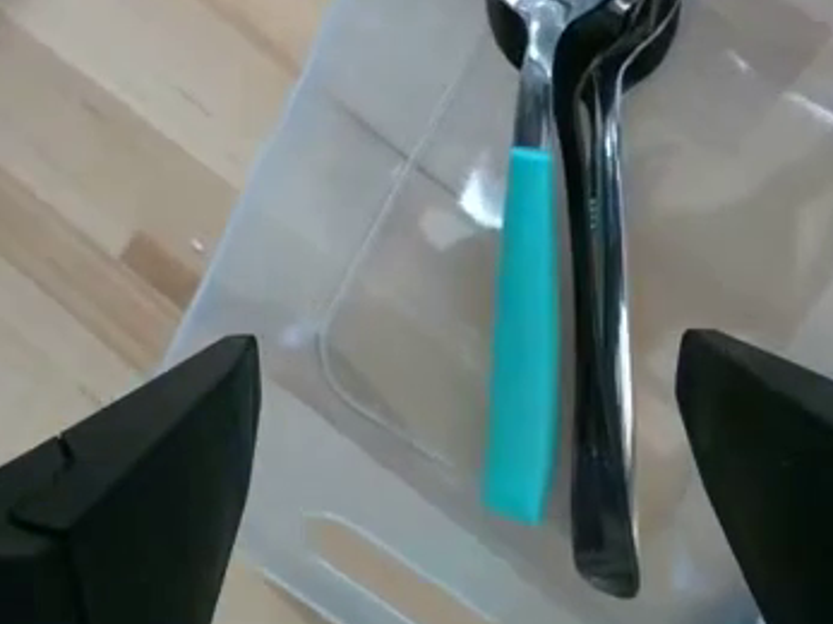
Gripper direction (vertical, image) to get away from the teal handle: up.
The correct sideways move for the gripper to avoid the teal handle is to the left.
